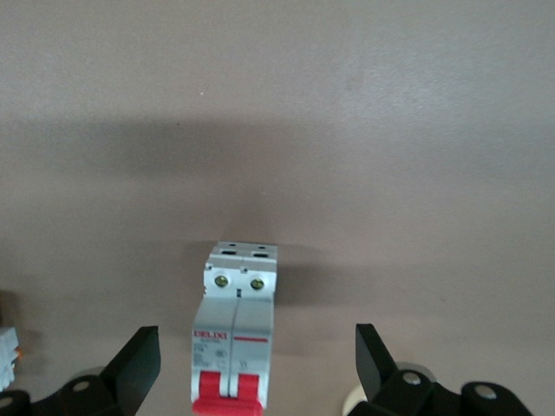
gripper lateral delta to the circuit breaker at (232,338) (centimeters) ... left: 1.0
